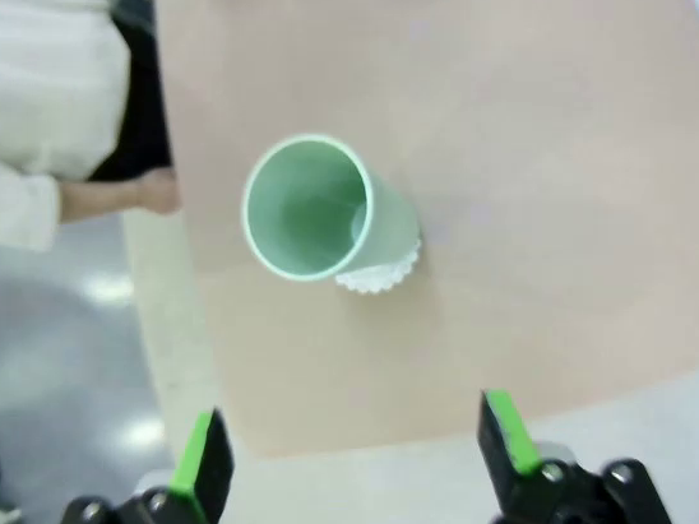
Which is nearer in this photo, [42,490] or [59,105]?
[59,105]

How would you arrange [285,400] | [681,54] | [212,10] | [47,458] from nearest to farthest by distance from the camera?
1. [681,54]
2. [285,400]
3. [212,10]
4. [47,458]

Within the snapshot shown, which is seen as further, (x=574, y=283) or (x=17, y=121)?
(x=17, y=121)

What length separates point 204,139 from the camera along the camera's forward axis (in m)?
0.50

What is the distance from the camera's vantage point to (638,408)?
1.254ft

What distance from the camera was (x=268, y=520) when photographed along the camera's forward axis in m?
1.22

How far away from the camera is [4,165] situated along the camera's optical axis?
512 mm

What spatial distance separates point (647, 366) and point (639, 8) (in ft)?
1.06

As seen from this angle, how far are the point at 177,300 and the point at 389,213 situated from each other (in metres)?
1.45

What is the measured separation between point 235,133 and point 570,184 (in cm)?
34.3

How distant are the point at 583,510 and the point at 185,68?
0.58m

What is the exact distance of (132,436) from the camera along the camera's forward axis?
170.1 cm

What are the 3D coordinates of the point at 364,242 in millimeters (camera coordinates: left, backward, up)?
(-8, -263, 11)

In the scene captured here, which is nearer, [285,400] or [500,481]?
[500,481]

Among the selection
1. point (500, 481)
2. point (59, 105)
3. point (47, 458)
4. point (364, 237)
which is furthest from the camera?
point (47, 458)

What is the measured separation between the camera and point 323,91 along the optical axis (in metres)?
0.45

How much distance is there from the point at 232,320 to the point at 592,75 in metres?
0.43

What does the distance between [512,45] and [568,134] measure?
98mm

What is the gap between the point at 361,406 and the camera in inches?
16.91

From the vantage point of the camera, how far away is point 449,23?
1.305 ft

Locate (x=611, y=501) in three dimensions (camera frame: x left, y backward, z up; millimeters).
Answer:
(-57, -80, -52)

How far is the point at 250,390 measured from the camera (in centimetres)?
47.6

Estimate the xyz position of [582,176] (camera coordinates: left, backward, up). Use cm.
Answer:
(-19.7, -35.6, 7.1)
